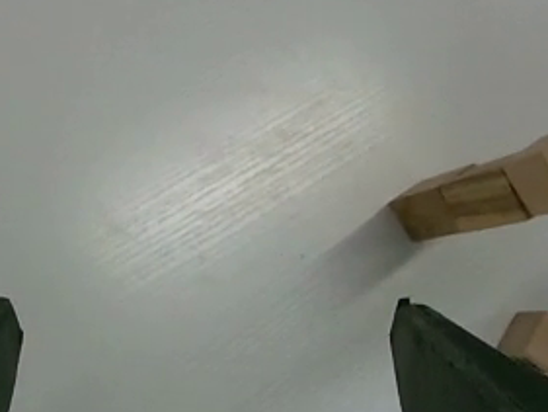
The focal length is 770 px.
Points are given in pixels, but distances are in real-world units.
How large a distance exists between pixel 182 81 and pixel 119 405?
0.189m

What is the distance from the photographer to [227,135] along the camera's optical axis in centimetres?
45.6

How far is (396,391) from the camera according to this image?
1.524 feet

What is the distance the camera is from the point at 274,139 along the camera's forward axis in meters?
0.465

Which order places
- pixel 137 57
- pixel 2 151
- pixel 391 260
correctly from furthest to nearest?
pixel 391 260 > pixel 137 57 > pixel 2 151

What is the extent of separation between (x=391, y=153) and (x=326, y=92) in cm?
5.6

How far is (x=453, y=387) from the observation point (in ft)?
0.358

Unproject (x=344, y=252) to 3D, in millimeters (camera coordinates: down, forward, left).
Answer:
(29, 468, -42)

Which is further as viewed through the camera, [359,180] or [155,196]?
[359,180]

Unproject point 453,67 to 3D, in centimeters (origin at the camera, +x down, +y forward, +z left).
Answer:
(-9.1, 51.2, -11.8)

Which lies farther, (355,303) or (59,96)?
(355,303)

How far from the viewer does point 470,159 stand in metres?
0.506

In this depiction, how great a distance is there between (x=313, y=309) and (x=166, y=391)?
0.325ft

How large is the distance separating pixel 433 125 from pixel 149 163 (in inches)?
7.39

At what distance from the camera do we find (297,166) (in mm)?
467

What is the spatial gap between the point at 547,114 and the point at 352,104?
0.144 metres

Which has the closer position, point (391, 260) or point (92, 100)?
point (92, 100)

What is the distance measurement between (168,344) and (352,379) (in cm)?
11.3

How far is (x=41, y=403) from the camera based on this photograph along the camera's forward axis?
1.315ft

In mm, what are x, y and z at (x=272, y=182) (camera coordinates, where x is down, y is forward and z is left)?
(-14, 461, 2)

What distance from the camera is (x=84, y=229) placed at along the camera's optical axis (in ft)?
1.383

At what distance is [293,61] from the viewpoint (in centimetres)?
47.7

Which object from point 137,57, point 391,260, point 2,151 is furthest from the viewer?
point 391,260
